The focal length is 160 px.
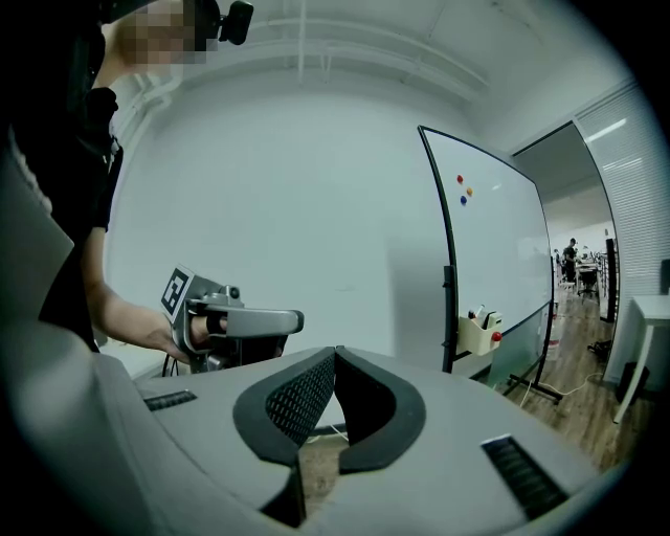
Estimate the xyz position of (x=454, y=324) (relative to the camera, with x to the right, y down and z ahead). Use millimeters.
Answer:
(397, 194, 442)

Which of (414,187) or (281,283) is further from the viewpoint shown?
(414,187)

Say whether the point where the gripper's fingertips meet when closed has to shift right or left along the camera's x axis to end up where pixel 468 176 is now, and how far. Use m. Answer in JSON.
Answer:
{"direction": "right", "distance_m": 0.546}

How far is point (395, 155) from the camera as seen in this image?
3.299 feet

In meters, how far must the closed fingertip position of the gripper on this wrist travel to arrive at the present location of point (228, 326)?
0.113

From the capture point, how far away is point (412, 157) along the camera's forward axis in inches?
40.56

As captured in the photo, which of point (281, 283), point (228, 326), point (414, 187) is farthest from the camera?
point (414, 187)

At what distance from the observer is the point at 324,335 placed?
2.804 ft

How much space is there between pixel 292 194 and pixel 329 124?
2.226 feet

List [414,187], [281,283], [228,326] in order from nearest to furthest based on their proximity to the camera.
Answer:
1. [228,326]
2. [281,283]
3. [414,187]

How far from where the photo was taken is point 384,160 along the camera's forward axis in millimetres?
988

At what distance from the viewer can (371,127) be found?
1.004 m

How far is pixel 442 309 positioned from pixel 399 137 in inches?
53.99

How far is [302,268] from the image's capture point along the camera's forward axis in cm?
86.6

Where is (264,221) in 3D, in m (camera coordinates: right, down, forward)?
(-0.418, -0.261, 0.855)

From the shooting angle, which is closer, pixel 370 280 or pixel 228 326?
pixel 228 326

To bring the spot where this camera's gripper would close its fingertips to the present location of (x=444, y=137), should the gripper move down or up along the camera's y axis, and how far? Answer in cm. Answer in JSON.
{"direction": "up", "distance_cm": 60.2}

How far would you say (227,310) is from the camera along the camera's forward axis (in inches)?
5.80

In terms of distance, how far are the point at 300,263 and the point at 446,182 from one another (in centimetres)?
77.1

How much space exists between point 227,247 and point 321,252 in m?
0.558

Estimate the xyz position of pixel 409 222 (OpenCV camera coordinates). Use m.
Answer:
(0.486, -0.290, 0.973)

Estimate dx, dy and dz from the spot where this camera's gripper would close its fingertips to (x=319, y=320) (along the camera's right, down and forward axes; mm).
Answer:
(-86, 253, 751)

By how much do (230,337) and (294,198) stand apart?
2.947 ft

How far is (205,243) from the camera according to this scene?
0.800 metres

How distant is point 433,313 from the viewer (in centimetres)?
95.6

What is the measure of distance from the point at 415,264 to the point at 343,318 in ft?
1.850

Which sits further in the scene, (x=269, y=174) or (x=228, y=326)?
(x=269, y=174)
